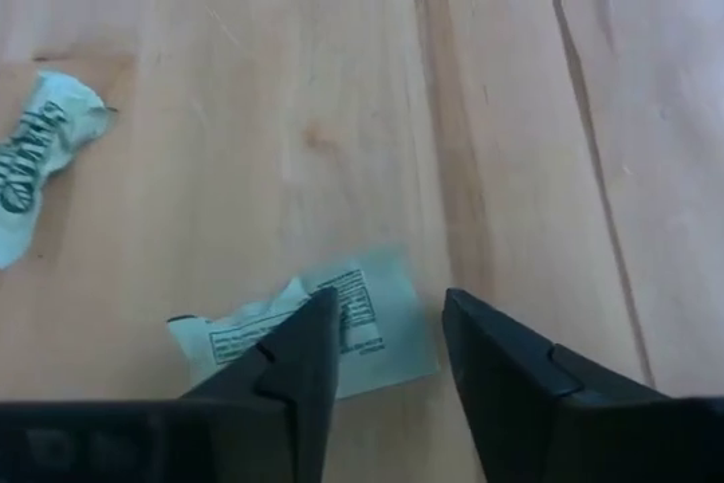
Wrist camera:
1. If the crumpled sachet at (16, 169) were moved to the opposite side of the gripper, would it then be to the left of the gripper from the camera's view?
no
2. To push the crumpled sachet at (16, 169) off the nearer of the photo's left and right edges, which side of it do I poke, right or left?
right
